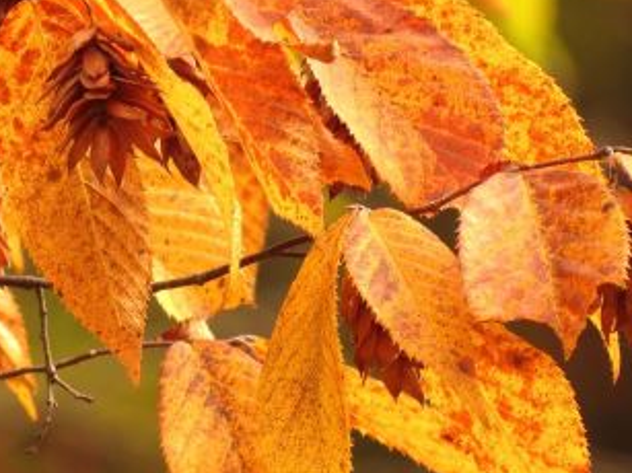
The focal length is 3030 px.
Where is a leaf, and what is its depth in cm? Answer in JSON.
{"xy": [64, 198], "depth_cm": 67.2}
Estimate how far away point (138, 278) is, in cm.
67.6
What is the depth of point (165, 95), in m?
0.639
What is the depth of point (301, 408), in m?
0.651
